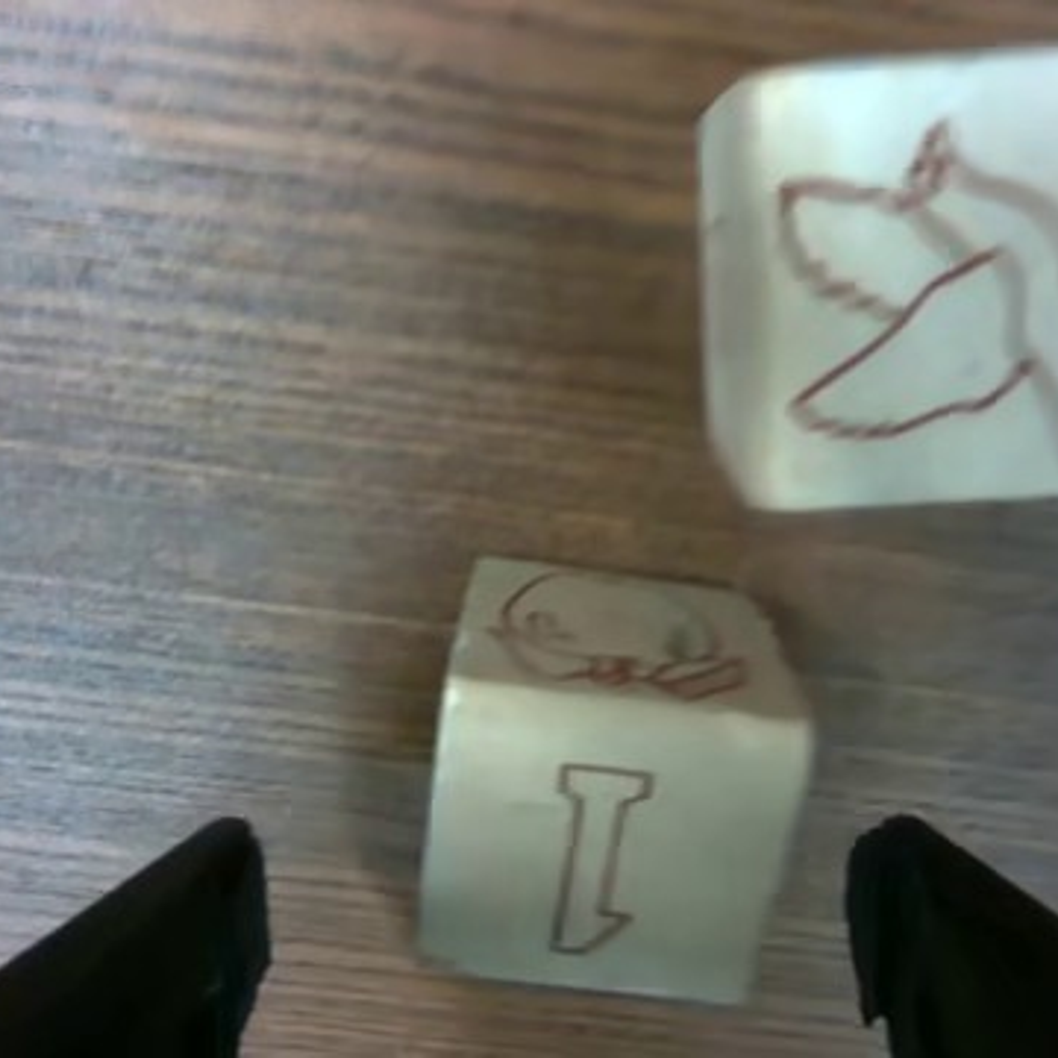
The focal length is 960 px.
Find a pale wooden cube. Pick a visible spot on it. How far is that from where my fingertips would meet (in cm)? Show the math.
Where the fingertips would meet: at (564, 869), depth ≈ 9.5 cm
Pale wooden cube: at (947, 192), depth ≈ 6.3 cm
Ahead = object depth - fingertip depth = 6.3 - 9.5 = -3.2 cm
Right of the fingertips ≈ 2.6 cm
Down from the fingertips ≈ -5.6 cm
Total distance = √(ahead² + right² + down²) = √((-3.2)² + 2.6² + (-5.6)²) = 7.0 cm
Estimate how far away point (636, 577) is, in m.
0.104
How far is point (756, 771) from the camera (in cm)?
7.7
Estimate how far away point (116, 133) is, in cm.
9.1
